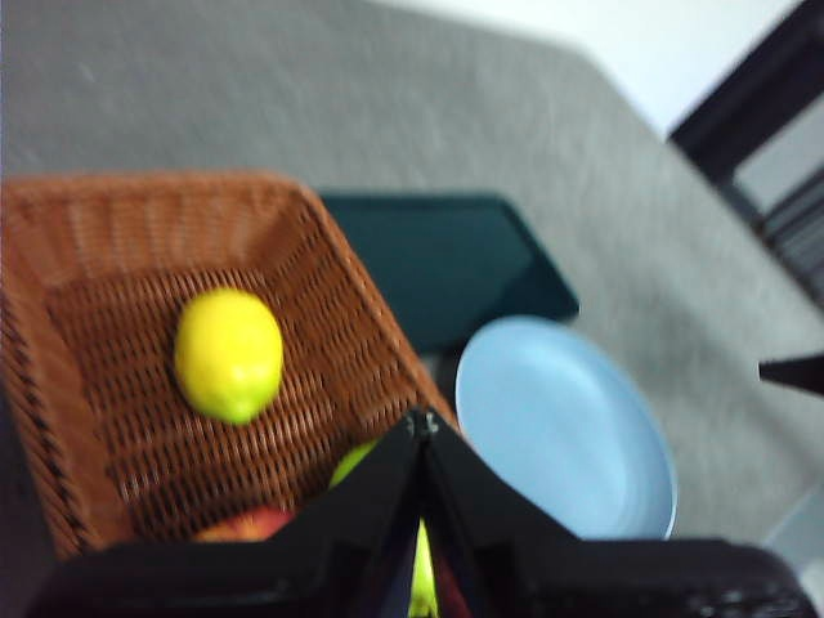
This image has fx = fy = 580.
How far does the basket at 77,246 lie from the point of view of this shot in cm? 32.9
How far does the lemon at 229,354 lie from the point of view of this shot in cm? 30.0
I need to line up with the lemon at 229,354. How far sideways in cm? left by 9.8
Measure the sideways offset of the basket at 77,246 from the jaws. Use cm. left by 19.3
